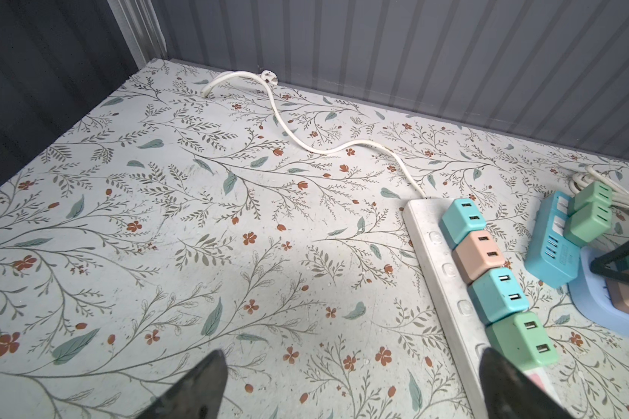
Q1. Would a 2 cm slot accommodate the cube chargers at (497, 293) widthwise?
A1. no

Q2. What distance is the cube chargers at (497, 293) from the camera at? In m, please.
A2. approx. 0.247 m

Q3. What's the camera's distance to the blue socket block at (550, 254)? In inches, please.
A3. approx. 13.2 in

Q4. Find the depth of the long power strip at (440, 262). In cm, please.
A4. approx. 30.4 cm

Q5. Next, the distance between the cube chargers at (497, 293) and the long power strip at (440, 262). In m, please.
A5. approx. 0.070 m

